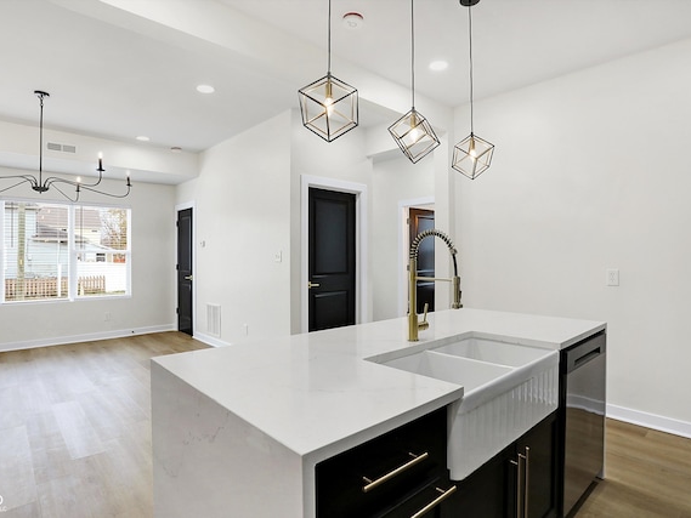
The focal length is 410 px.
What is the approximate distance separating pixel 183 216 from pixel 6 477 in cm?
475

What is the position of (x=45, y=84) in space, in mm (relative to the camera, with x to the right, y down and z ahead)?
(-2630, -1536, 3652)

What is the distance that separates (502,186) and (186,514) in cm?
358

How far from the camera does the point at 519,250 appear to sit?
3716 mm

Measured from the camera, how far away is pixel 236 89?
3.75 meters

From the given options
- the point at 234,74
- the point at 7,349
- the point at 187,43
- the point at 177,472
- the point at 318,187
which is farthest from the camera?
the point at 7,349

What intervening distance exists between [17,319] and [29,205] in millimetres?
1604

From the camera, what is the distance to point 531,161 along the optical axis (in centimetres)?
362

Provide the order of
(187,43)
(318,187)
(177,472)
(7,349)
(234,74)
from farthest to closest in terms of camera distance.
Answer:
(7,349)
(318,187)
(234,74)
(187,43)
(177,472)

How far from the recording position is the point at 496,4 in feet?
8.11

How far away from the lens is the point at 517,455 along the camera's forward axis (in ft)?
4.67

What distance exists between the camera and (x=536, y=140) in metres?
3.58

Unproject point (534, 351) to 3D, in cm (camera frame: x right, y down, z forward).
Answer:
(84, 41, 178)

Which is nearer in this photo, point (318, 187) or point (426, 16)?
point (426, 16)

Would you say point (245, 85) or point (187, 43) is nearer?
point (187, 43)

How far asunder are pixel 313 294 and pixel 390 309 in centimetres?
193

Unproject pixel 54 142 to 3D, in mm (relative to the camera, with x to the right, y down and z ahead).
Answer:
(-3483, -1396, 4975)

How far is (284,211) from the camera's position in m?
4.24

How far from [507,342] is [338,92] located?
2449 millimetres

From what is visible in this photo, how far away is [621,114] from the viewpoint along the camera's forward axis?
3089 mm

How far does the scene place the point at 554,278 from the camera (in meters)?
3.48

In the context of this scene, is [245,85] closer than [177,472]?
No

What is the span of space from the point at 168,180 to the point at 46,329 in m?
2.75
